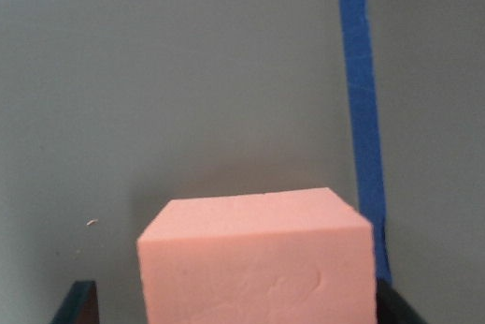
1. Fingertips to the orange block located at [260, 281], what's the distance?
46 mm.
